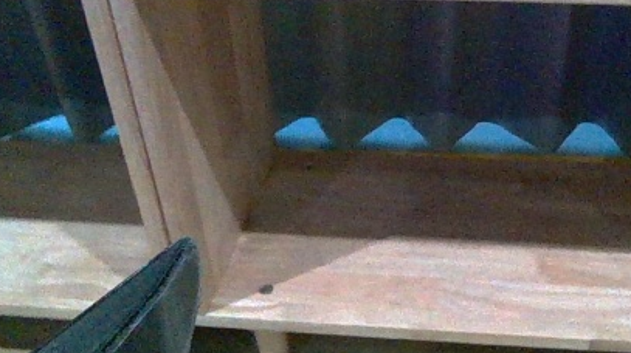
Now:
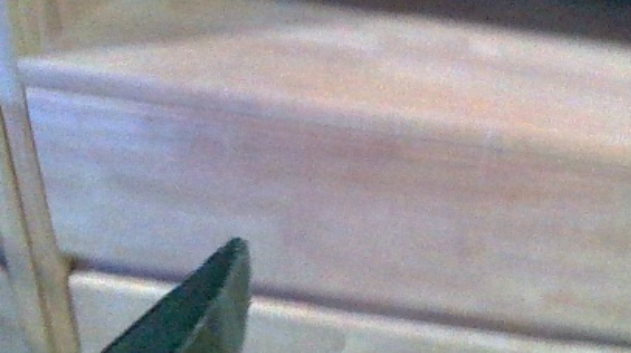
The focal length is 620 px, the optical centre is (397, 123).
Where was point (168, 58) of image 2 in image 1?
out of view
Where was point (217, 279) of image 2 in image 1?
on the gripper
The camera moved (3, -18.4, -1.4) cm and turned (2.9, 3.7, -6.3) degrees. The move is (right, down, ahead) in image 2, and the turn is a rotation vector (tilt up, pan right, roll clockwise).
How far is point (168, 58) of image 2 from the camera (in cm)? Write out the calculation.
Same point in image 1: out of view, so can't triangulate
Estimated depth ≈ 38.0 cm
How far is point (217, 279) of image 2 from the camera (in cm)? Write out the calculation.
Same point in image 1: it moves with the camera, so can't triangulate
Estimated depth ≈ 8.6 cm
